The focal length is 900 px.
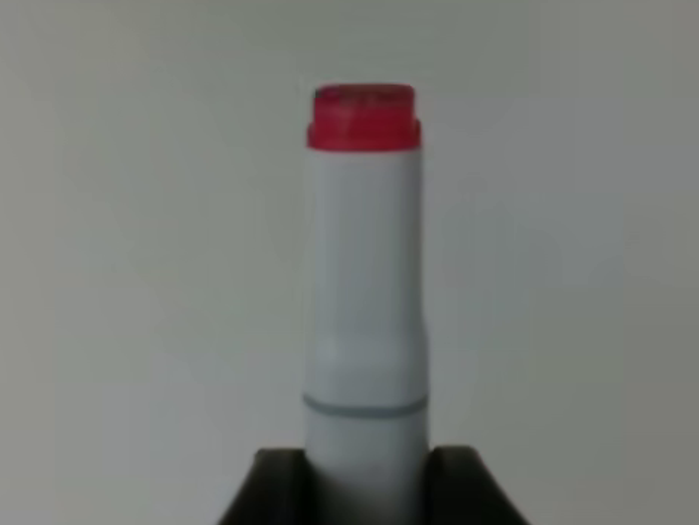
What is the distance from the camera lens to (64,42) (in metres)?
0.329

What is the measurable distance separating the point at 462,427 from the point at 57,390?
13.9 cm

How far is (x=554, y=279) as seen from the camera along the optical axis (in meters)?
0.288

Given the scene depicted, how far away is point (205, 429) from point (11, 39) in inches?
6.30

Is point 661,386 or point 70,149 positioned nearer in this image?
point 661,386

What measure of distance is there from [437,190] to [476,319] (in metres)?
0.045

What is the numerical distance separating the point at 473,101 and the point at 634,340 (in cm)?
9.3

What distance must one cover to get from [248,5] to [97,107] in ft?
0.214

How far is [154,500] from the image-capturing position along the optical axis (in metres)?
0.299

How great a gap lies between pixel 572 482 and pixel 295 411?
3.54 inches

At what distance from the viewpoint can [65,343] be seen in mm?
314

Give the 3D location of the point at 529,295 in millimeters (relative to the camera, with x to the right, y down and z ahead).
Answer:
(57, 11, 288)

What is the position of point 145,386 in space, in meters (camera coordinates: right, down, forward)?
(-0.069, 0.042, 0.306)

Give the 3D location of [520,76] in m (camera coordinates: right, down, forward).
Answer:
(0.056, -0.061, 0.298)

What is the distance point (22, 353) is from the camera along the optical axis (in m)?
0.316

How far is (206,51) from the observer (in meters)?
0.319

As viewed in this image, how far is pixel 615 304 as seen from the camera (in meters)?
0.284

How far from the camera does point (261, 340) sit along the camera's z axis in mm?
302

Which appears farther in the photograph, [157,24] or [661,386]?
[157,24]

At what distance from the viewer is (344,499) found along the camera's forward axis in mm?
109
